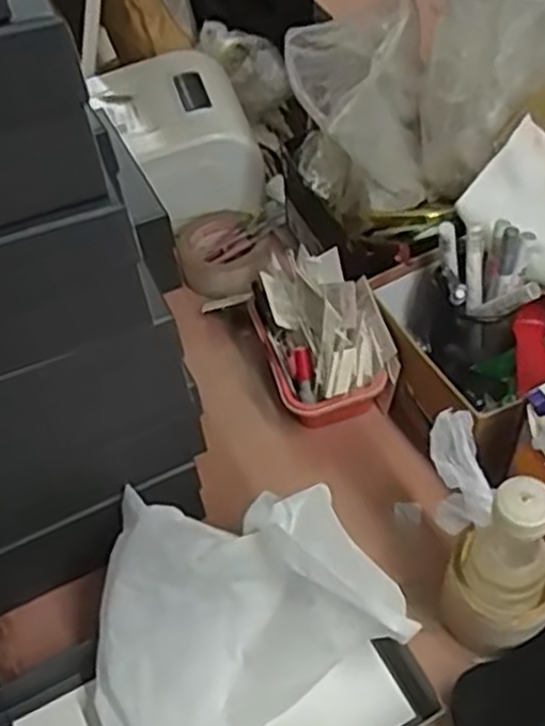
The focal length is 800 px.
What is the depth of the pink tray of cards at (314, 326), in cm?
77.0
